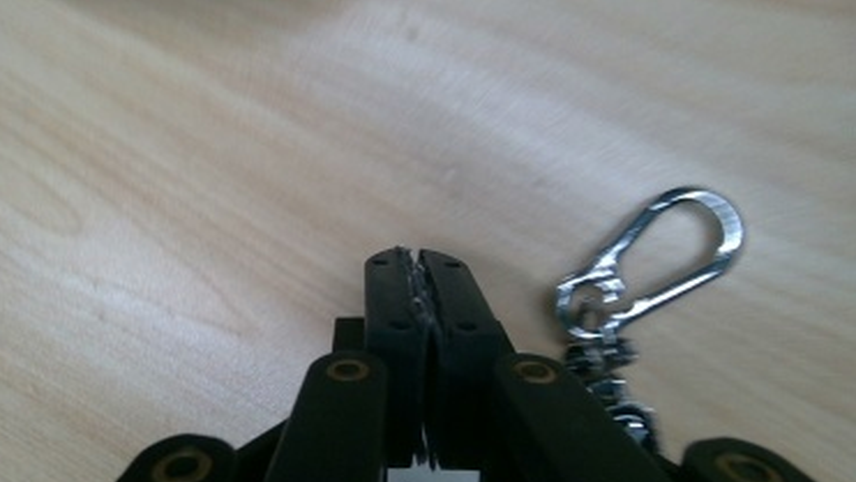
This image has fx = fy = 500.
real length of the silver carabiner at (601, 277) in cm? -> approx. 4.7 cm
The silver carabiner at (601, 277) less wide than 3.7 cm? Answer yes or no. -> yes
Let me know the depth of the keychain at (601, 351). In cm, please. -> approx. 11.3 cm
